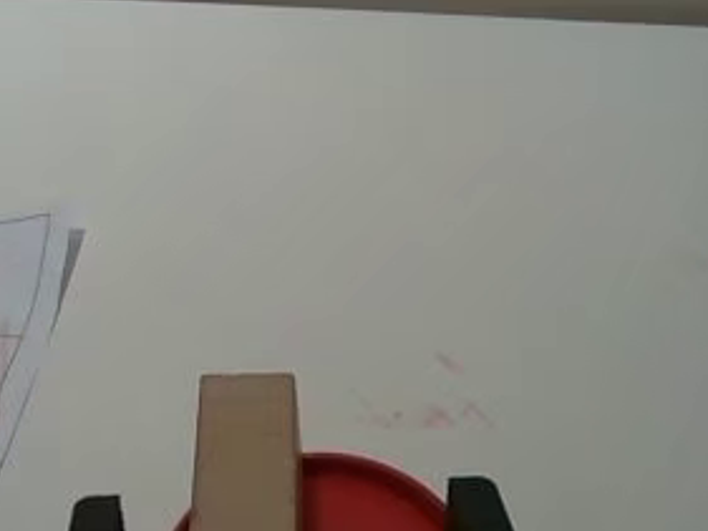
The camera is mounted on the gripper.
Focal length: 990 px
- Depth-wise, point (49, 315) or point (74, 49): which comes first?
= point (49, 315)
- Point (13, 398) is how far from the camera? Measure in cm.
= 23.5
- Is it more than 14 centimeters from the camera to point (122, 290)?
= yes
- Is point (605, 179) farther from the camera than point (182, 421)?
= yes
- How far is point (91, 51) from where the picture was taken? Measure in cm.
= 33.5
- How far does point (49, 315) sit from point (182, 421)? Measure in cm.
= 5.0
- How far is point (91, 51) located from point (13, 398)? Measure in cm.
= 14.6
